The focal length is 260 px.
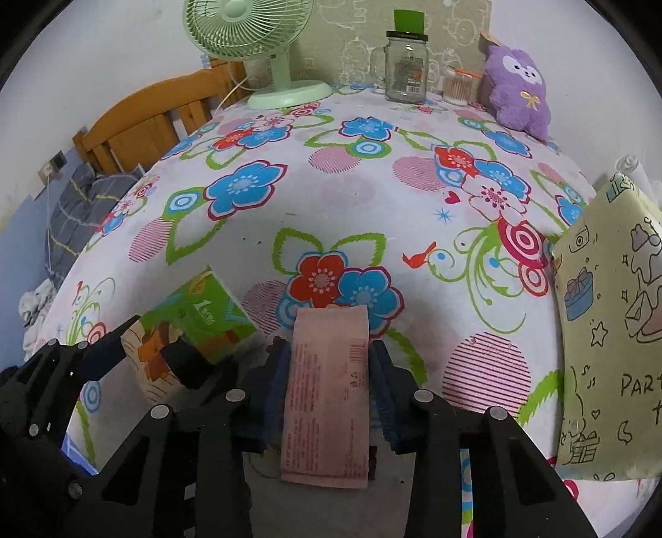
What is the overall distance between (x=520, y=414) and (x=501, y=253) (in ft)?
0.377

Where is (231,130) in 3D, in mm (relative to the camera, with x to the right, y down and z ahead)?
(-155, -242, 329)

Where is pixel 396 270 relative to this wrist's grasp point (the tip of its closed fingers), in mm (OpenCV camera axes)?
(41, -45, 27)

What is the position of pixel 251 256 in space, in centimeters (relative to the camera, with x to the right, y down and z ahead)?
(-5.4, -1.9, 17.2)

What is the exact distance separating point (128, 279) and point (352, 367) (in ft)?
0.660

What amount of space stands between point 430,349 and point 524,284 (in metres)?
0.092

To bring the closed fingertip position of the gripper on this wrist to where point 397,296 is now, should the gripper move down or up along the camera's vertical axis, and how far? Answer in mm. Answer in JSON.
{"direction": "up", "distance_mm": 29}

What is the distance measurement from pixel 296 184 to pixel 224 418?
19.9cm

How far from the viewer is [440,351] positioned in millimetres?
125

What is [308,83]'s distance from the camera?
15.95 inches

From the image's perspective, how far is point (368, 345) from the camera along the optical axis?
122mm

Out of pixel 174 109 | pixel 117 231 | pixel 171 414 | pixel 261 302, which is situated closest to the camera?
pixel 171 414

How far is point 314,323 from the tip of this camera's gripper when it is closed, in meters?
0.018

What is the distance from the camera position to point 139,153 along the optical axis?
64.7 centimetres

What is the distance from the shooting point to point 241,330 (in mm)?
113

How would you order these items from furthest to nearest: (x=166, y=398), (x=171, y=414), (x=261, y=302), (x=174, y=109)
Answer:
(x=174, y=109), (x=261, y=302), (x=166, y=398), (x=171, y=414)

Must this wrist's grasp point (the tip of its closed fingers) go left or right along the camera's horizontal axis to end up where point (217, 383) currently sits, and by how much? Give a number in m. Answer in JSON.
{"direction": "left", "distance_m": 0.056}

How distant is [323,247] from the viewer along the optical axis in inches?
6.73

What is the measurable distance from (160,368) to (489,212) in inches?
10.08

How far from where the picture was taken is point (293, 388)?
111 mm

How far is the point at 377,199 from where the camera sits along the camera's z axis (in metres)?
0.196

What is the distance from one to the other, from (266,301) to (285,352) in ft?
0.156

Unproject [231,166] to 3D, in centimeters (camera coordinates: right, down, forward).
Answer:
(-11.0, -13.3, 25.3)

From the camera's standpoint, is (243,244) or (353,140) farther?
(353,140)

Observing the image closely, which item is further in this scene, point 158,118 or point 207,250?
point 158,118

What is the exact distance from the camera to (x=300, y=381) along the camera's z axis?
113 mm

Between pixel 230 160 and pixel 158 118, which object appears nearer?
pixel 230 160
